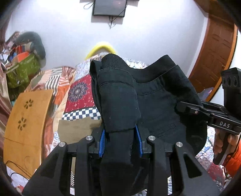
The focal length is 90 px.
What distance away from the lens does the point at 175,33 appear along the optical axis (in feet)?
3.73

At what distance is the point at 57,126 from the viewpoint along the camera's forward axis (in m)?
0.30

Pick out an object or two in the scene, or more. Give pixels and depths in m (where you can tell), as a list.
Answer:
- tan garment (75, 128): 0.238 m
- yellow hoop (102, 47)
- wooden board (25, 120)
- wooden door (215, 53)

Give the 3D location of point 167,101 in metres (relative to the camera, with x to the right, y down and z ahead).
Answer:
(0.085, 0.008, 0.154)

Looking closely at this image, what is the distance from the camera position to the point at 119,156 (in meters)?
0.08

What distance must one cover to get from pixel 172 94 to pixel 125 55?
132.1cm

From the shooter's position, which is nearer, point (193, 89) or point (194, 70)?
point (193, 89)

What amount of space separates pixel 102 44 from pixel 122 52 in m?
0.32

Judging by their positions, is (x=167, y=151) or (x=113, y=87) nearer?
(x=167, y=151)

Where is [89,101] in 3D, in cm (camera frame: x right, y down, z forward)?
(-12.9, 1.5, 35.8)

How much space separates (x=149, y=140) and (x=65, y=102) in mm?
437

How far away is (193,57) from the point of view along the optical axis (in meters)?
1.59

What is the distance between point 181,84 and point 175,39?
1.73 meters

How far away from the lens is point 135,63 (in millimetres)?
583

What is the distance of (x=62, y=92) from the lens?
20.95 inches

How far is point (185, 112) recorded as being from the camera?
0.14 meters

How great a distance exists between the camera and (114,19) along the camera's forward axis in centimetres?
88.1

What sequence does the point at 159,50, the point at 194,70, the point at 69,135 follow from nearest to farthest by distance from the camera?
the point at 69,135 → the point at 159,50 → the point at 194,70
